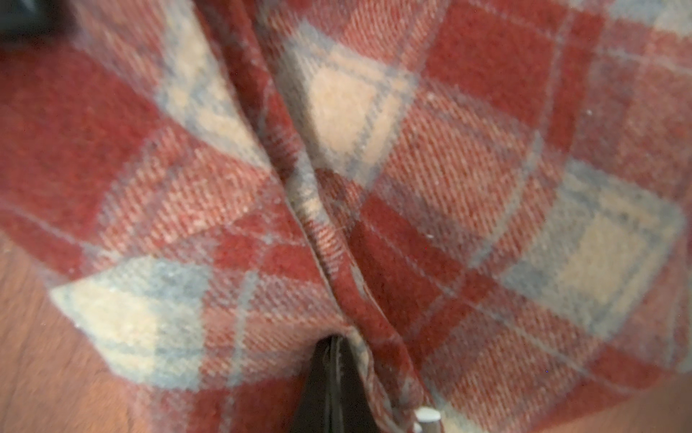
Can you tell if the spot at pixel <238, 289> is more than 1.3 inches away from the camera?
(1) Yes
(2) No
Answer: (1) Yes
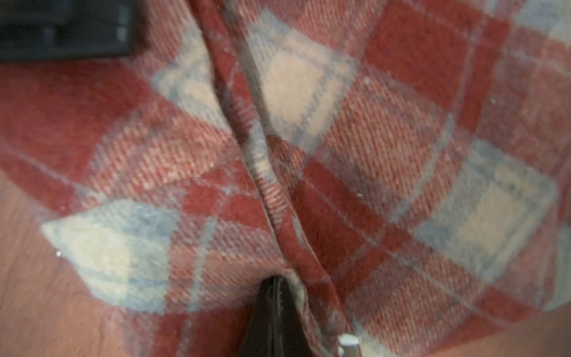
Can you tell if the spot at pixel <280, 278> is more than 2 inches away from the camera?
(1) Yes
(2) No
Answer: (1) Yes
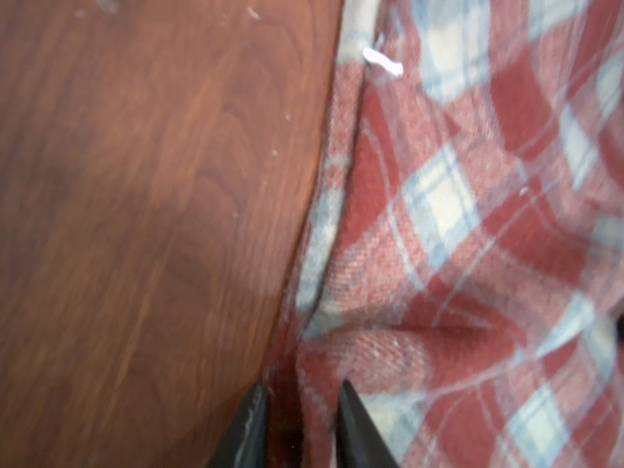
Can you tell if the spot at pixel <4, 335> is more than 1.3 inches away from the camera?
(1) Yes
(2) No
Answer: (1) Yes
